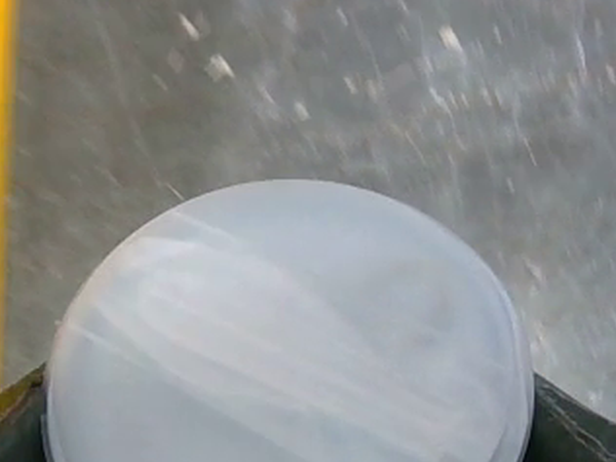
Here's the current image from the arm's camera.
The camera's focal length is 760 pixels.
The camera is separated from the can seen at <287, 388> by 0.110 metres.
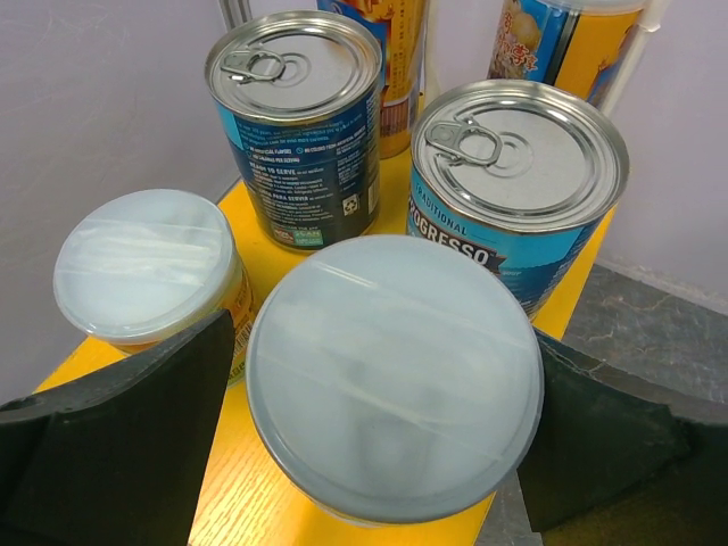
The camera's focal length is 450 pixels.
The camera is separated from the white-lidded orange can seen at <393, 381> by 0.097 metres.
